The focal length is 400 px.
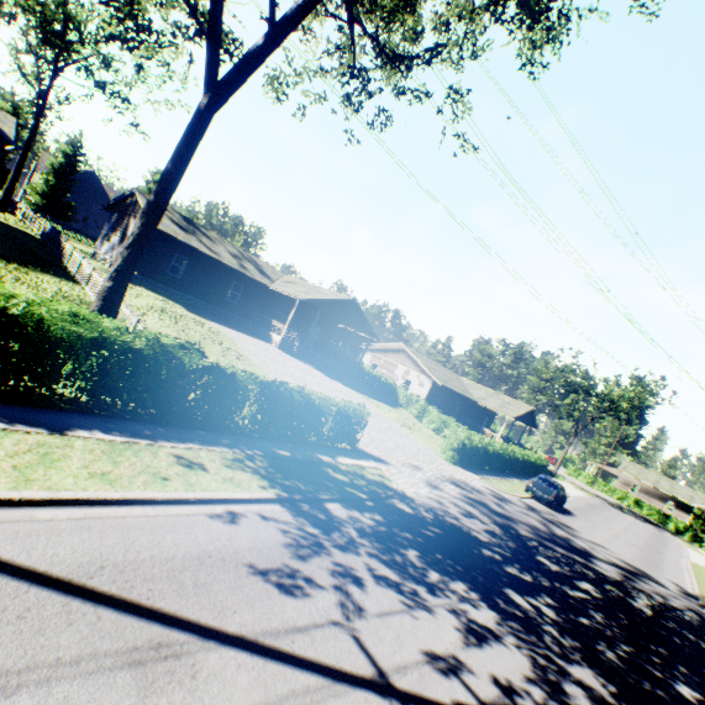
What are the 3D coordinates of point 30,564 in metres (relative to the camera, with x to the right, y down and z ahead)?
(-3.84, 2.54, 4.71)

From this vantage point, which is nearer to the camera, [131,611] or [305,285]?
[131,611]

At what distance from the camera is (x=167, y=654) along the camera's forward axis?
4386 millimetres

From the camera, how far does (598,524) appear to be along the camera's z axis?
93.3 feet

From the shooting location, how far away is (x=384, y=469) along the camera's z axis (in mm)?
15932

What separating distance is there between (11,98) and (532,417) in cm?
6998

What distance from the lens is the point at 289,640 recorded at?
211 inches

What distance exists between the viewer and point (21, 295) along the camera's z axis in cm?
802

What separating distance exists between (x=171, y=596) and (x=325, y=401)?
9739mm

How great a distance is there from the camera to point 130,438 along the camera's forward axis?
864cm

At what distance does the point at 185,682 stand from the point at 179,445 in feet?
19.4

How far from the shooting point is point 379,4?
502 inches

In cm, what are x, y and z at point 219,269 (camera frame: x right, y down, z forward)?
(-1049, -646, 3116)

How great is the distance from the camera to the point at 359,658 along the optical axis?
561 cm

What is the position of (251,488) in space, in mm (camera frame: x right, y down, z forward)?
(-2294, 3092, 8954)

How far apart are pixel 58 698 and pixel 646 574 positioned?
974 inches

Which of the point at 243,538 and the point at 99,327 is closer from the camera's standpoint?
the point at 243,538

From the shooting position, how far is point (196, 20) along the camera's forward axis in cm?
1069

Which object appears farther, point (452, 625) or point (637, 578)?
point (637, 578)

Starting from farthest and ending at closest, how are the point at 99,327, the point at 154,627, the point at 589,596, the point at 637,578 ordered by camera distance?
the point at 637,578
the point at 589,596
the point at 99,327
the point at 154,627

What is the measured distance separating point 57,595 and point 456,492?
633 inches

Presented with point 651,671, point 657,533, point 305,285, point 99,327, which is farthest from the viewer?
point 657,533

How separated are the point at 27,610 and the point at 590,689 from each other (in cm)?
941
